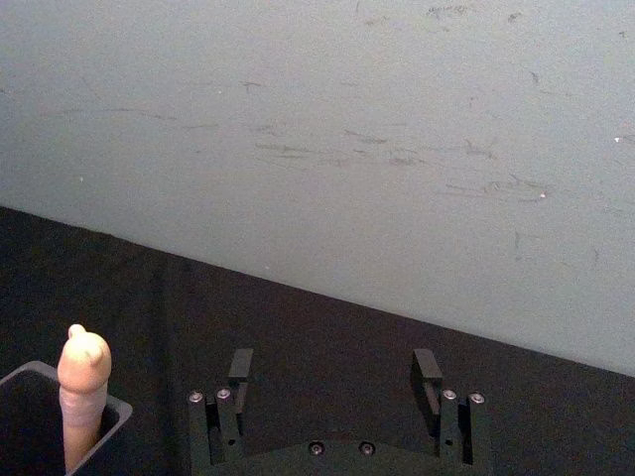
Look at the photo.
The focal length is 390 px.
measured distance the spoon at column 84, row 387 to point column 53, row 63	48.3cm
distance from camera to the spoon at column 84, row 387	14.0cm
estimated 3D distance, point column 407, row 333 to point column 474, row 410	27.0cm
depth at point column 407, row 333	39.3cm
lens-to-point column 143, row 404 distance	31.9cm
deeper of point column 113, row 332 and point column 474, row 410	Point column 113, row 332
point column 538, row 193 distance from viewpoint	32.7cm
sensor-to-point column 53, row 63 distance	46.9cm
